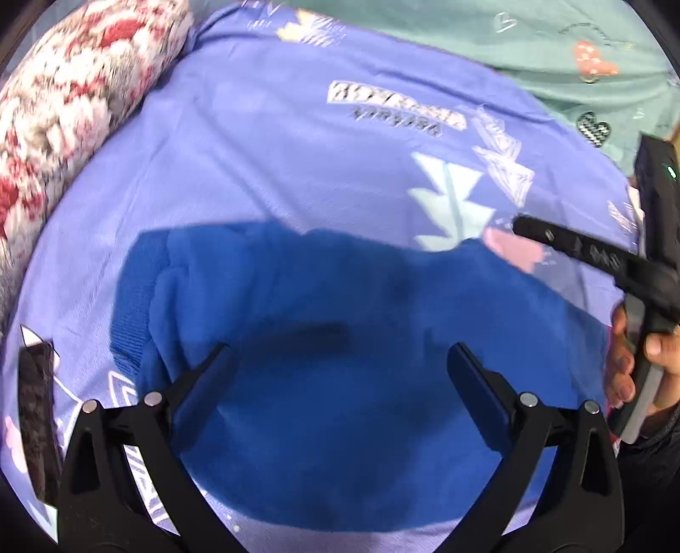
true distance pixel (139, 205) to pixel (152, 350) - 14.7 cm
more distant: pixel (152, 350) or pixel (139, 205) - pixel (139, 205)
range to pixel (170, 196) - 18.4 cm
